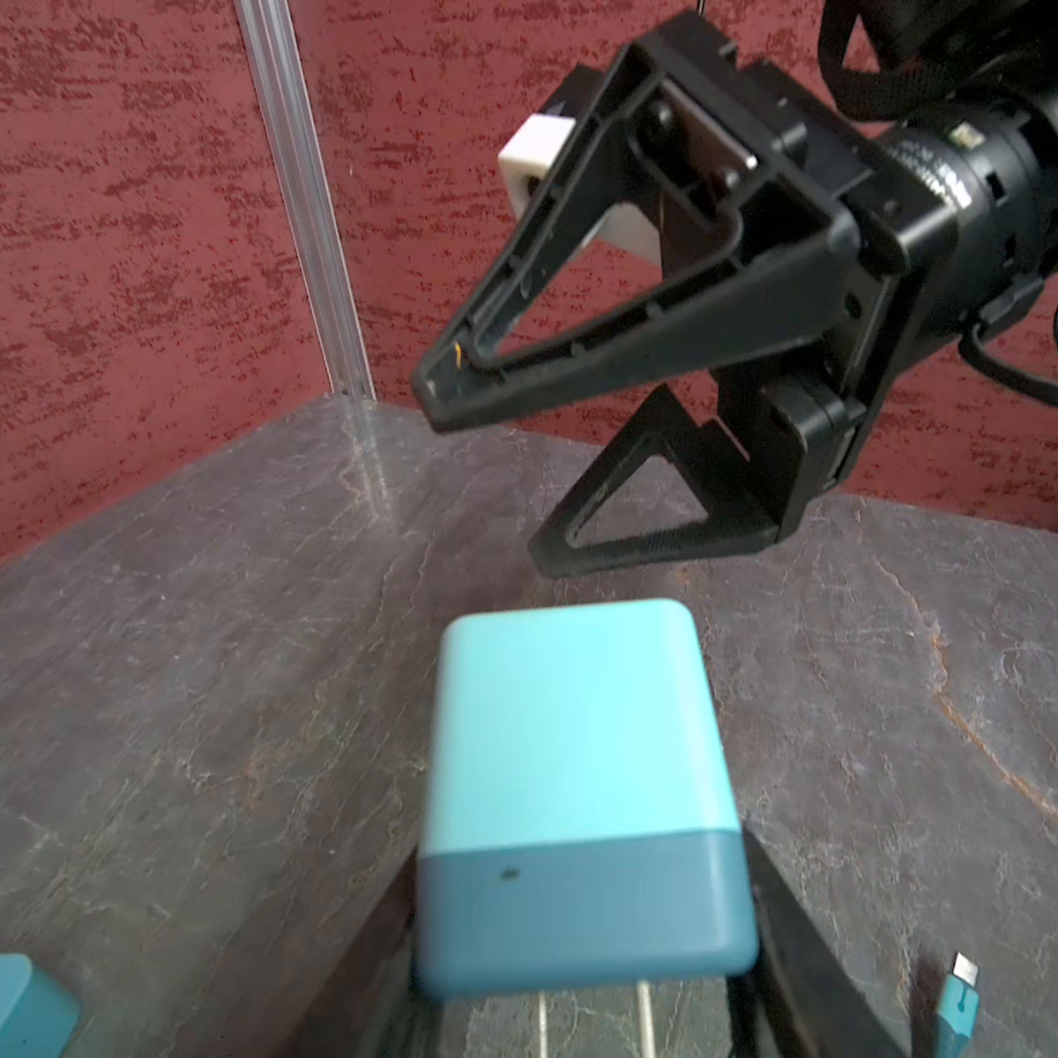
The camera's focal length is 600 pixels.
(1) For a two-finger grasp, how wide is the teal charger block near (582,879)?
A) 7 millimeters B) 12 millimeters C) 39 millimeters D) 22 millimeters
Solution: C)
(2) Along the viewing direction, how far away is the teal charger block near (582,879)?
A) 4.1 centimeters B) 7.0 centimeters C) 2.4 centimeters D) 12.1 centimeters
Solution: B)
